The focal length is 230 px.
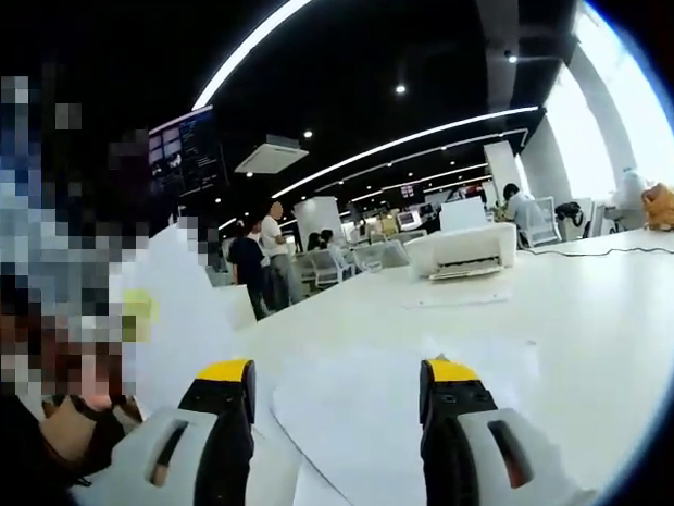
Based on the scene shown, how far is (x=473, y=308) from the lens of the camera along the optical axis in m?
0.426

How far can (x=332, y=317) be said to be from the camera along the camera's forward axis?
2.049 ft

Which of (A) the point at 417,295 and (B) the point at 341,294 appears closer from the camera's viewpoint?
(A) the point at 417,295

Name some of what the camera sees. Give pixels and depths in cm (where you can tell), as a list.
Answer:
- single sheet (450, 297): 53.4 cm
- white printer (470, 251): 72.1 cm
- white table (575, 310)

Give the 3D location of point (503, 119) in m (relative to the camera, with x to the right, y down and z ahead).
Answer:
(3.405, -2.774, 3.142)

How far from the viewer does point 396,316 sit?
0.521 metres

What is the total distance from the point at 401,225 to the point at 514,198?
5.559 ft

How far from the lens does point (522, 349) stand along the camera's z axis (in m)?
0.223

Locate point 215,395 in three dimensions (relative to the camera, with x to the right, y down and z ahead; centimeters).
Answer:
(-4.7, 5.5, 6.7)

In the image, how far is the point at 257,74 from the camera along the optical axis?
1767mm

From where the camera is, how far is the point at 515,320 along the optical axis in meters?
0.306

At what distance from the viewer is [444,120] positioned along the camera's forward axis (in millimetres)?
3352

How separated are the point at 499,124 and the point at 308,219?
5.016m

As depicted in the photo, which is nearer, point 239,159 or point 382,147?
point 239,159

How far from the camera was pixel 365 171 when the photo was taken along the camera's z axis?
5.404 meters

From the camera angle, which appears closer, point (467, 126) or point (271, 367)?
point (271, 367)

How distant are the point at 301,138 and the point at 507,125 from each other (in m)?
4.372

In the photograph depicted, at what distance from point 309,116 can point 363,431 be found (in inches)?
136.95
